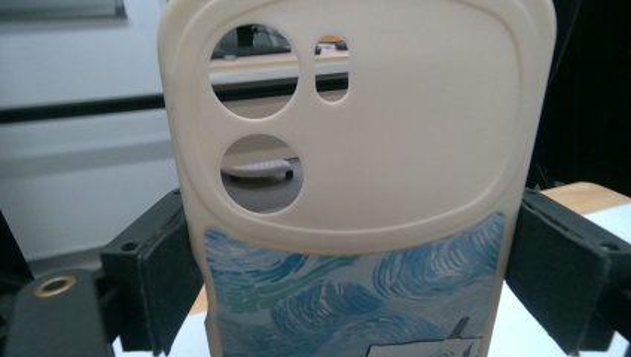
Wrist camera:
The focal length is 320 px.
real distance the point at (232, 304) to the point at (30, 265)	165 cm
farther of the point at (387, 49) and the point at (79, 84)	The point at (79, 84)
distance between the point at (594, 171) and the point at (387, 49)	156 cm
